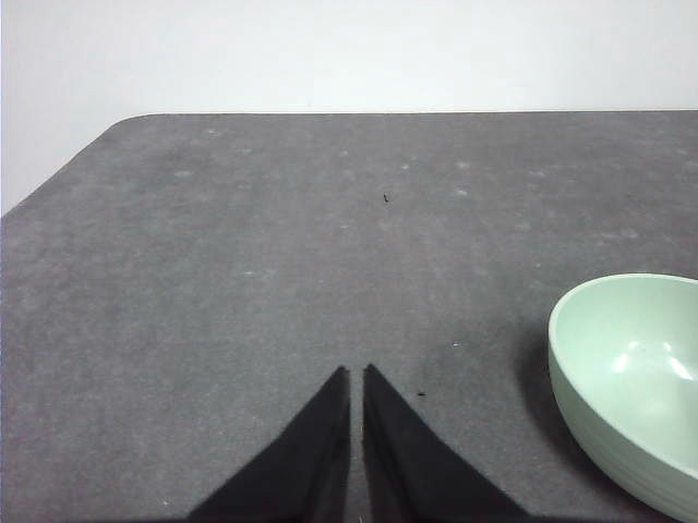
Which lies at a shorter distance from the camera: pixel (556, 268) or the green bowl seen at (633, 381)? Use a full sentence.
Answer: Of the two, pixel (556, 268) and the green bowl seen at (633, 381), the one nearest the camera is the green bowl seen at (633, 381).
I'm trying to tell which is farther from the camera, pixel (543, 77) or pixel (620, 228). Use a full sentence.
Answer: Looking at pixel (543, 77) and pixel (620, 228), the one further back is pixel (543, 77).
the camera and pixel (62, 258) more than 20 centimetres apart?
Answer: yes
